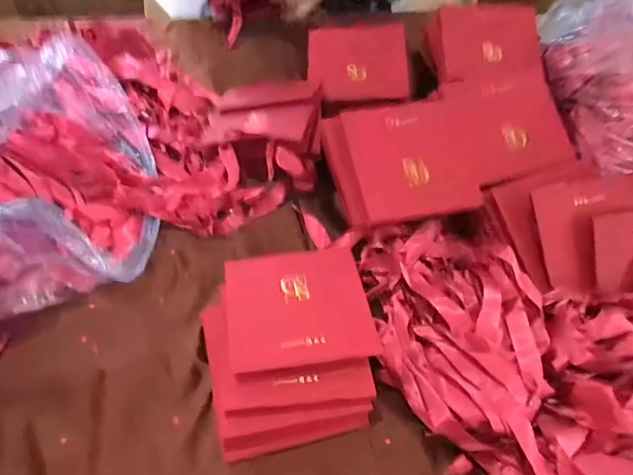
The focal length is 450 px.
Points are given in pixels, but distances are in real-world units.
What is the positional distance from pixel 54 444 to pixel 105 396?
0.187 feet

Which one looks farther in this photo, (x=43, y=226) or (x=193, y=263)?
(x=193, y=263)

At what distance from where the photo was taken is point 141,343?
0.458 metres

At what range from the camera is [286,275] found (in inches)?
18.64

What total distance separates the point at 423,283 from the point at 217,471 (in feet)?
0.897

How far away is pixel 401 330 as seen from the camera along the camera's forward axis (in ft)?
1.437

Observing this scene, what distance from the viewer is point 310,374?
1.328ft

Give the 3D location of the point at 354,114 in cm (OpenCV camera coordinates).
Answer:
(4.2, -13.9, 53.0)

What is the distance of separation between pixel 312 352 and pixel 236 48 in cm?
54.7

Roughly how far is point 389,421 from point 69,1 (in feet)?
4.668

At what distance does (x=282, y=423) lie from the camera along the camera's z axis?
403mm

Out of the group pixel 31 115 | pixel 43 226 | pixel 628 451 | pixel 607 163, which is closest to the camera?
pixel 628 451

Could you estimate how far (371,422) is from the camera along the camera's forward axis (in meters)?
0.429

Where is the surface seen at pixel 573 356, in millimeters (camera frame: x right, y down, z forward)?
(239, 112, 420)

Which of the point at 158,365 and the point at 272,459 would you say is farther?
the point at 158,365

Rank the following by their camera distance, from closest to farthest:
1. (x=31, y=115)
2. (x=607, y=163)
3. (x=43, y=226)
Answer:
(x=43, y=226) → (x=31, y=115) → (x=607, y=163)

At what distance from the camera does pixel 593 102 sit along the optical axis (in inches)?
22.62

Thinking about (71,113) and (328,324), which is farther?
(71,113)

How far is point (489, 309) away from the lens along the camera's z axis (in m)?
0.449

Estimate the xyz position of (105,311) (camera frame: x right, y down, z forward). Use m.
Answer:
(-0.228, 0.081, 0.473)

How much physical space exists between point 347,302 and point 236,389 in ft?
0.444

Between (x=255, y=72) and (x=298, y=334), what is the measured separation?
46.6 centimetres

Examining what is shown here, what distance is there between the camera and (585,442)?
0.401 metres
